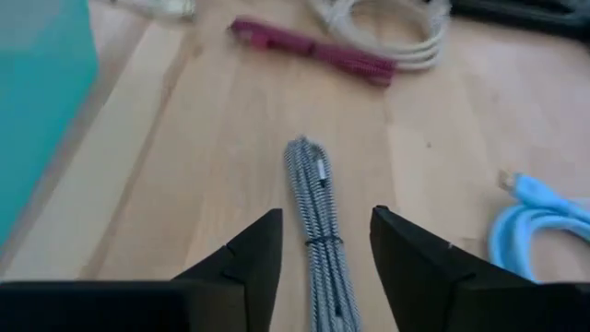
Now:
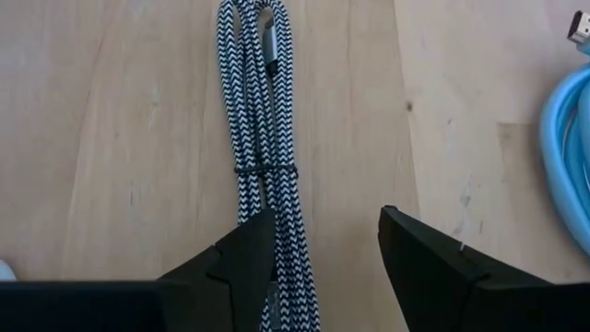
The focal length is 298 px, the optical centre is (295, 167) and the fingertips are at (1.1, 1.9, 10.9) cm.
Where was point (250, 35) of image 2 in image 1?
[308, 161]
